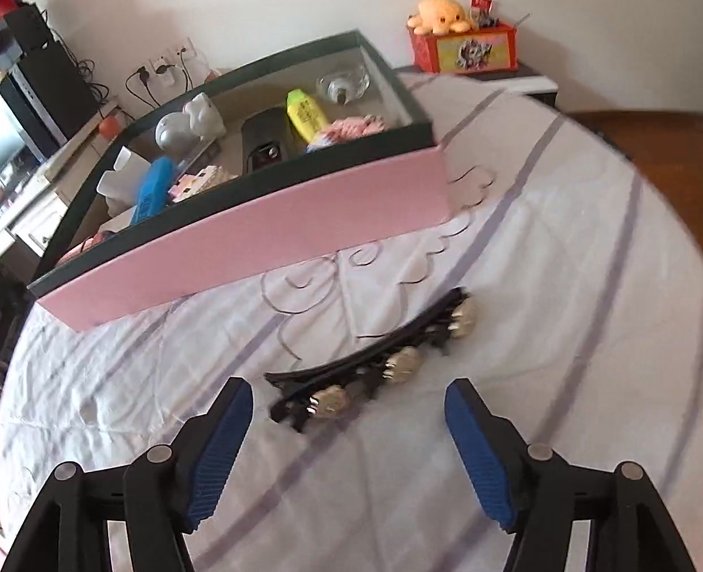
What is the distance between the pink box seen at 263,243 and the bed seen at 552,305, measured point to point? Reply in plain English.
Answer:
Just about 139 millimeters.
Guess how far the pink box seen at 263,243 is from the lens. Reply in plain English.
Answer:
Its depth is about 172 millimeters.
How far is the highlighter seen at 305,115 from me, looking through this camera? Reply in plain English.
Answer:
Its depth is about 260 millimeters.
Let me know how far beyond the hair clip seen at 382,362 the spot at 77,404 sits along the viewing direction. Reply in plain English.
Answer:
Around 37 millimeters deeper.
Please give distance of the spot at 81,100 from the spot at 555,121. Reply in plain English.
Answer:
That's roughly 1375 millimeters.
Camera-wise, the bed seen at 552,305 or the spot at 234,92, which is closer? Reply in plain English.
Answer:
Looks like the bed seen at 552,305.
